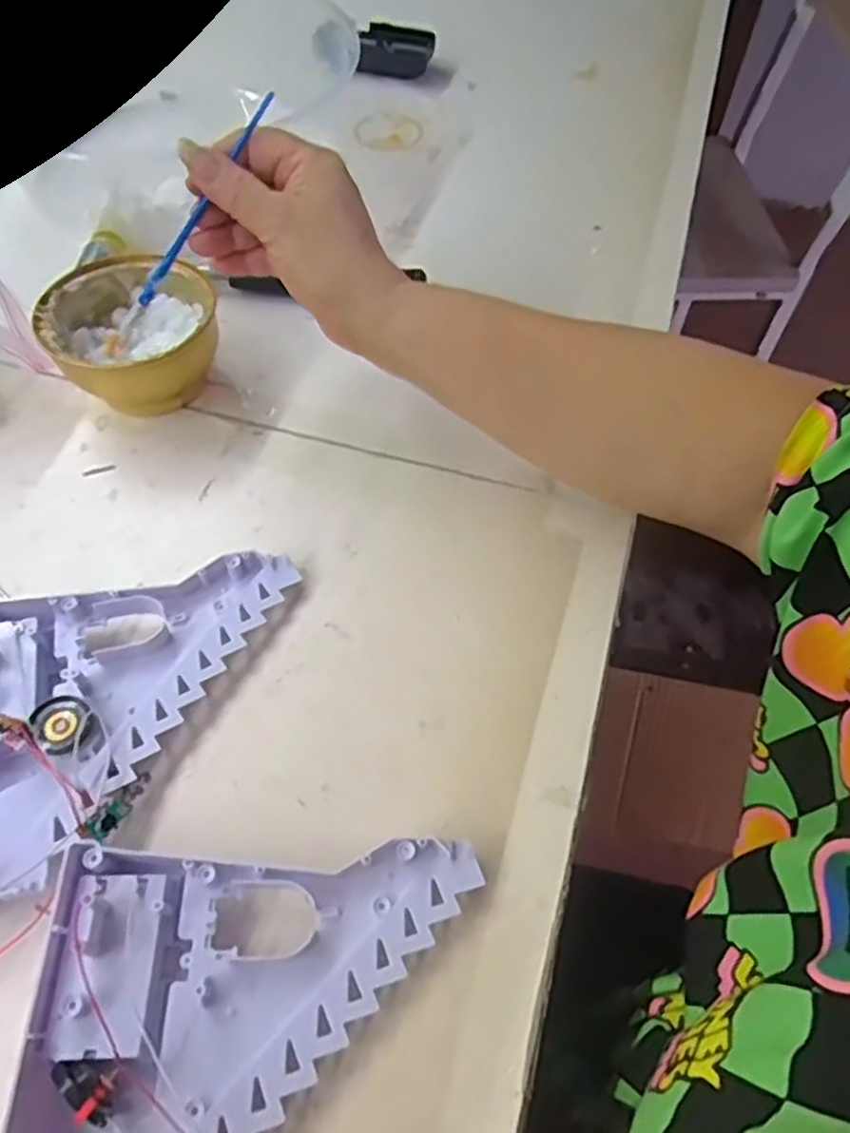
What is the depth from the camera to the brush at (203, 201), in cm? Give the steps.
Edge pixels: (272, 91), (139, 306)
True span across the line of sight ≈ 12.6 cm
Span in pixels = √((272 − 139)² + (306 − 91)²) = 253 px
Focal length ≈ 720 px
Distance from the camera = focal length × true span / span in pixels = 720 × 12.6 / 253 = 35.9 cm
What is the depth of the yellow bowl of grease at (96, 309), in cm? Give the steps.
Edge pixels: (32, 331), (218, 331)
True span across the line of sight ≈ 11.3 cm
Span in pixels = 218 − 32 = 186 px
Distance from the camera = focal length × true span / span in pixels = 720 × 11.3 / 186 = 43.7 cm
